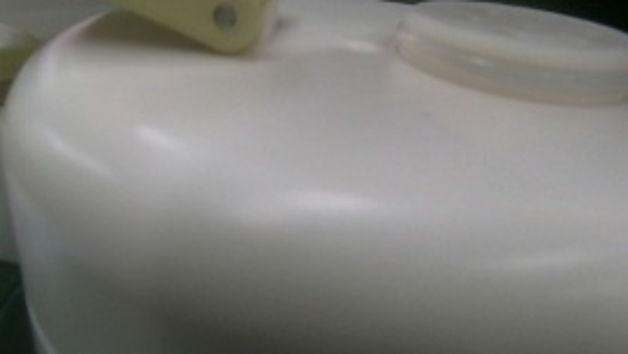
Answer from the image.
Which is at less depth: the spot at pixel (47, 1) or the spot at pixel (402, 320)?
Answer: The spot at pixel (402, 320)
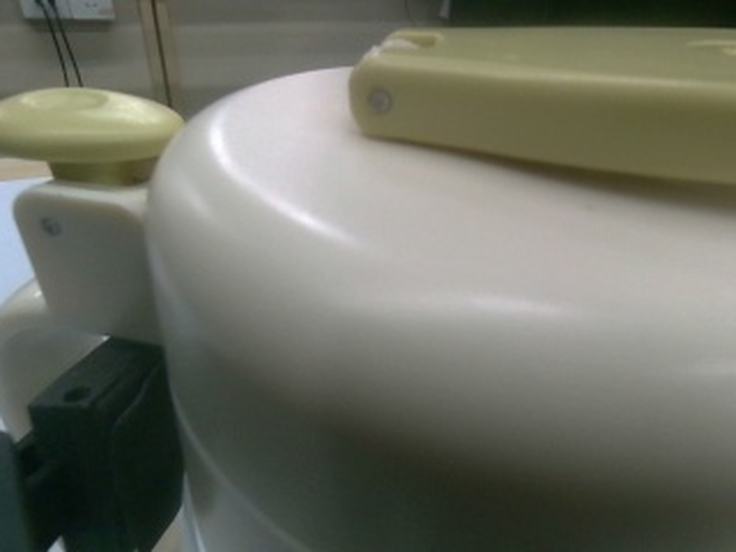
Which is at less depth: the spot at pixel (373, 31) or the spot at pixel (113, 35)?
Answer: The spot at pixel (113, 35)
